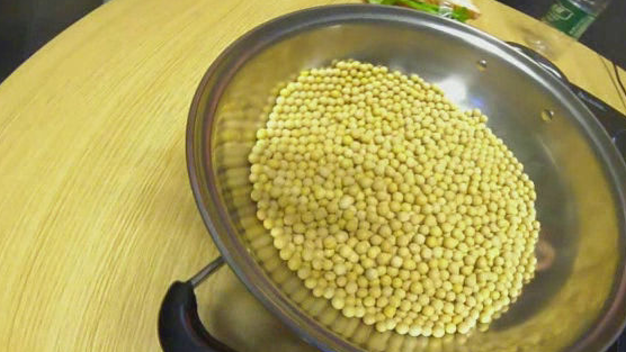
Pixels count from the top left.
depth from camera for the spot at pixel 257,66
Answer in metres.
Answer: Roughly 0.190 metres.
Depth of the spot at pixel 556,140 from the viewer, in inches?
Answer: Roughly 8.5 inches.
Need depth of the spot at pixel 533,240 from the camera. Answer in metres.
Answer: Roughly 0.188 metres.
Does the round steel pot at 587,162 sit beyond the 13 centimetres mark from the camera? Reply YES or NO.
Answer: YES.
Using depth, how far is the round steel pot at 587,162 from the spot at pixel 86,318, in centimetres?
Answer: Roughly 31.8 centimetres.
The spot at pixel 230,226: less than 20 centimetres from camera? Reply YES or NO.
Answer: YES.
